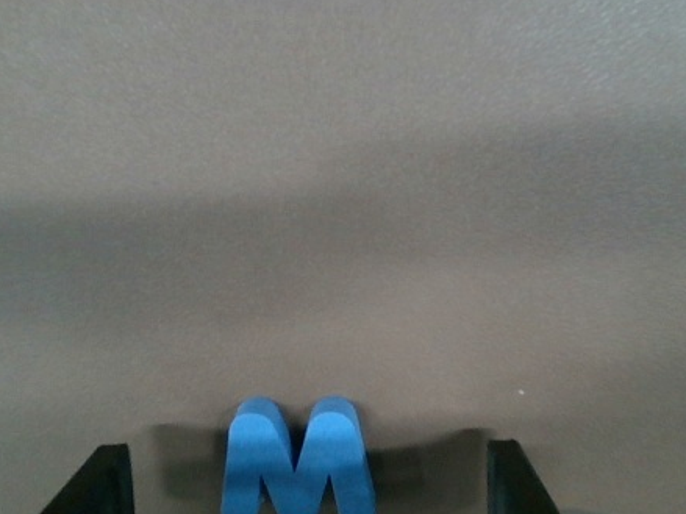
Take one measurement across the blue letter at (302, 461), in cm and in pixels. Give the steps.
Physical size ≈ 3.3 cm
Edges: (227, 461), (366, 461)
Size in the image = 366 - 227 = 139 px
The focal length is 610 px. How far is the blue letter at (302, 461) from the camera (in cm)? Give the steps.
Depth = focal length × physical size / size in the image = 610 × 3.3 / 139 = 14.5 cm
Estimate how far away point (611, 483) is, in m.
0.15
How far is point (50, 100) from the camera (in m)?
0.14
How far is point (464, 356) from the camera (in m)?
0.15
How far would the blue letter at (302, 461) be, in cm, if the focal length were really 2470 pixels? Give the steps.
Depth = focal length × physical size / size in the image = 2470 × 3.3 / 139 = 58.6 cm
